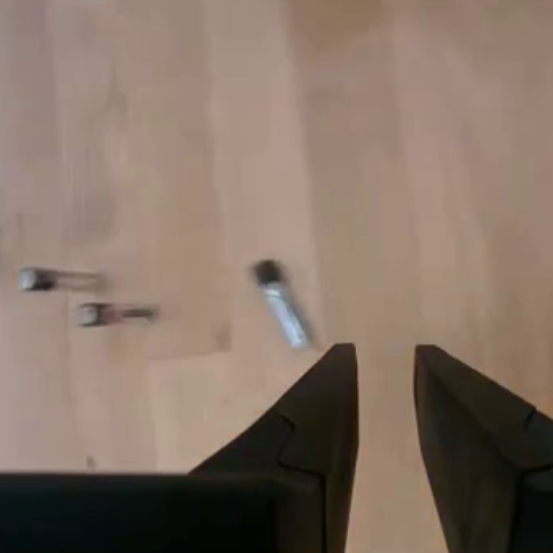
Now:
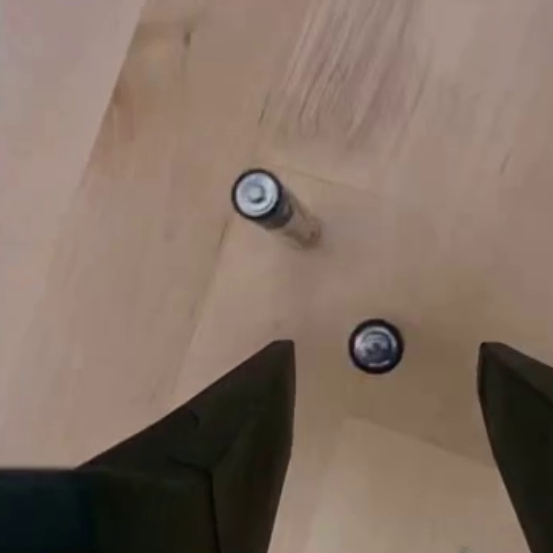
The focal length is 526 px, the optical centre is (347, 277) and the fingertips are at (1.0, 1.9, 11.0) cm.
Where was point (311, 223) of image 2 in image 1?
[88, 279]
